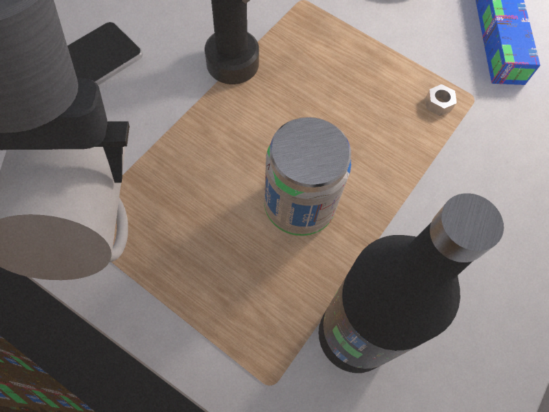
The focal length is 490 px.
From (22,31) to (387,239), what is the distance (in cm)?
24.8

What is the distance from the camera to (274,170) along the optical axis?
1.511 ft

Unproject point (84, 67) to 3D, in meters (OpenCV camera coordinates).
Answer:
(-0.242, -0.176, 0.630)

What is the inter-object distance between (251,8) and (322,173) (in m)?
0.356

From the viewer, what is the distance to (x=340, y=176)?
45.2cm

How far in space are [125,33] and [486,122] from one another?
0.485 meters

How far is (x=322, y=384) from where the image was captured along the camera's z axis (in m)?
0.490

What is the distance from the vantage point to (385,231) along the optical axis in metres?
0.561

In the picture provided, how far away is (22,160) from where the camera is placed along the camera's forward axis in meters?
0.349

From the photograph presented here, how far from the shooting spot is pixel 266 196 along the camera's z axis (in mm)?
522

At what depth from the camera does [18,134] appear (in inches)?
12.14

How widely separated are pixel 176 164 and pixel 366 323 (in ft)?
1.096

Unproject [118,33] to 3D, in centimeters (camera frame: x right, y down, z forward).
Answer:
(-20.7, -22.8, 65.5)

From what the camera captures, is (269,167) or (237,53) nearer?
(269,167)

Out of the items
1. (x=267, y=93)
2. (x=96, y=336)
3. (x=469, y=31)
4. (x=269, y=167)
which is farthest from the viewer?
(x=96, y=336)

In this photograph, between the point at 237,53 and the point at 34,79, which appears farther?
the point at 237,53

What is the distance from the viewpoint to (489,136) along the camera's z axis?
2.034 ft

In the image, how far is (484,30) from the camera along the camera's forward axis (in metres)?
0.684

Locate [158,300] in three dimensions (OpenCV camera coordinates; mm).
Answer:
(-122, 99, 518)

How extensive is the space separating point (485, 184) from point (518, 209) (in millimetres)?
47

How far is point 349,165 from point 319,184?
4.8 centimetres

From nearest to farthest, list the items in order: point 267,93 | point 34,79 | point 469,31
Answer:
point 34,79, point 267,93, point 469,31
